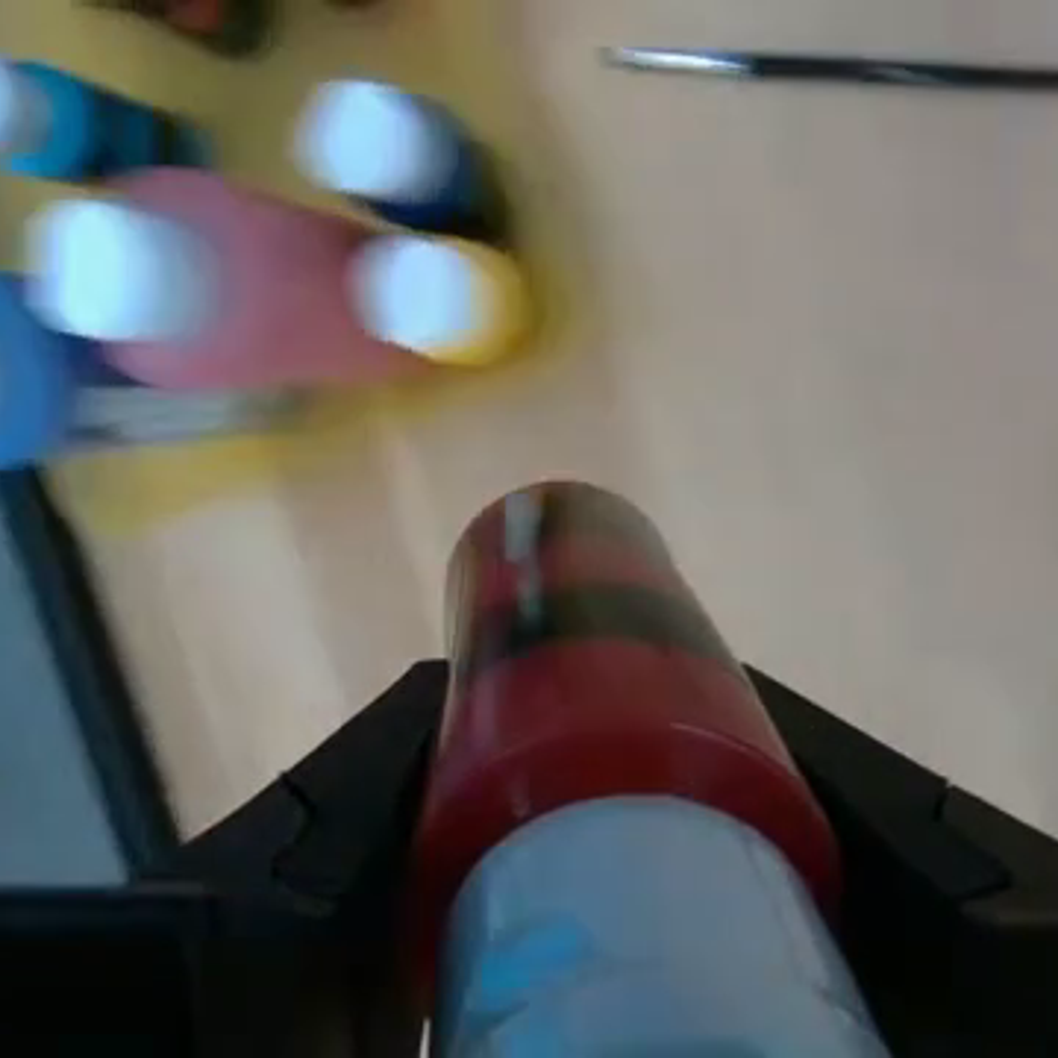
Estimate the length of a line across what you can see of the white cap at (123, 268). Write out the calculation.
Physical span ~ 2.7 cm
Edge pixels: (123, 207), (123, 339)
Span in the image = 339 - 207 = 132 px
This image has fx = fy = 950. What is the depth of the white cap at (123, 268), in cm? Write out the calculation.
Distance = focal length * physical span / span in the image = 950 * 2.7 / 132 = 19.4 cm
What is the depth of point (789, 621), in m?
0.323
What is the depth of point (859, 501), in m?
0.309
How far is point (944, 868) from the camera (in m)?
0.062
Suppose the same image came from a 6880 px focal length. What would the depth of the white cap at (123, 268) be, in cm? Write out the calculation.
Distance = focal length * physical span / span in the image = 6880 * 2.7 / 132 = 140.7 cm
